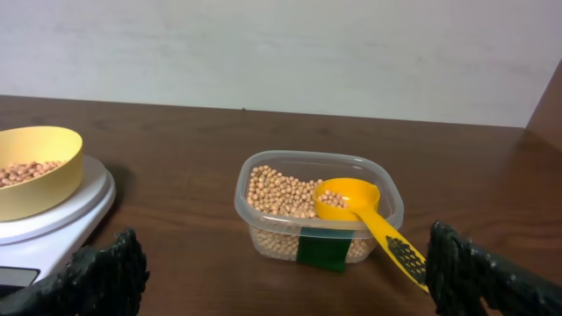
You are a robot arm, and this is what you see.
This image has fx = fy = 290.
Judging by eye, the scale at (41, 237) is 26.6 cm from the camera.
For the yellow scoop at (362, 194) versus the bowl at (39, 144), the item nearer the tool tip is the yellow scoop.
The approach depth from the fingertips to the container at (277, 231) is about 12.2 cm.
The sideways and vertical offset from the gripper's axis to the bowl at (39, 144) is 27.0 cm to the left and 4.9 cm down.
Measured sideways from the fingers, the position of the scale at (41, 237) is 22.4 cm to the left.
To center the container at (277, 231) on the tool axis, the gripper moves 0.1 cm to the left and 8.7 cm down.
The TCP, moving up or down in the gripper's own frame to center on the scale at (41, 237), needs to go 10.8 cm down.
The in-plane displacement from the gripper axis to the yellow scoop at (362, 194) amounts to 8.6 cm to the right and 8.7 cm down.
